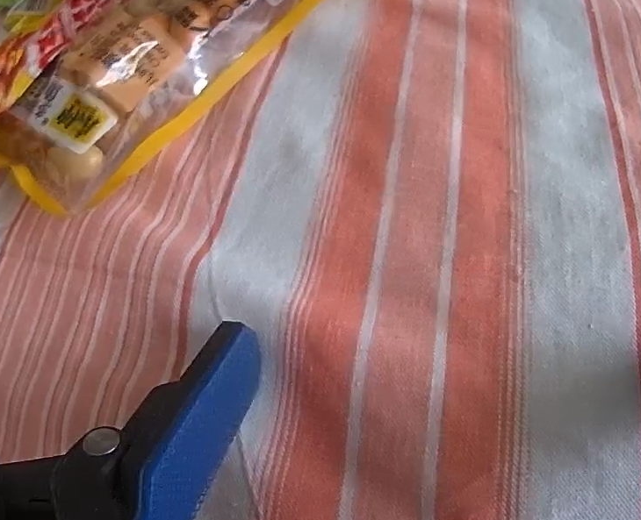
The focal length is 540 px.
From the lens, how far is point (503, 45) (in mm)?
156

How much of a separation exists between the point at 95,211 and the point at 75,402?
5.9 centimetres

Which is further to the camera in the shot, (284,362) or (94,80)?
(94,80)

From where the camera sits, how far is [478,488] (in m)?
0.098

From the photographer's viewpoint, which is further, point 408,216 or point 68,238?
point 68,238

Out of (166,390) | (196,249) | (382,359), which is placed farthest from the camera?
(196,249)

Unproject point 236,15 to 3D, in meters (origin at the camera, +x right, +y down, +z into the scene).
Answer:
(-0.032, -0.080, 0.169)

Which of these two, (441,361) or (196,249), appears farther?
(196,249)

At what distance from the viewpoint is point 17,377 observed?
0.136 m

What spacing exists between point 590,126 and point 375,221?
0.066 metres

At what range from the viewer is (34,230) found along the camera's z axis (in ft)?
0.533

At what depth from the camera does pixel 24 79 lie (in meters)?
0.162

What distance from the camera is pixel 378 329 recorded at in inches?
4.73

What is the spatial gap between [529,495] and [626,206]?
0.075 meters

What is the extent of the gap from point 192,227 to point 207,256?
0.011 meters

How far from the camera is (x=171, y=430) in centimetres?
8.4

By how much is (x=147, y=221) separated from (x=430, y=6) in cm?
12.0

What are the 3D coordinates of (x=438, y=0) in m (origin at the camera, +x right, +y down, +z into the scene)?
(0.039, -0.093, 0.174)

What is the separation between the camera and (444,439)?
0.344 feet

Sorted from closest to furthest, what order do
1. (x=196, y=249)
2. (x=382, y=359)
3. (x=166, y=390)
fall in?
(x=166, y=390), (x=382, y=359), (x=196, y=249)

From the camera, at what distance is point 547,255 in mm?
118

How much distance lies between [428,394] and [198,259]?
0.068 meters

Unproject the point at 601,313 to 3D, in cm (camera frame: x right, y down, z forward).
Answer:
(6.1, 1.3, 10.8)
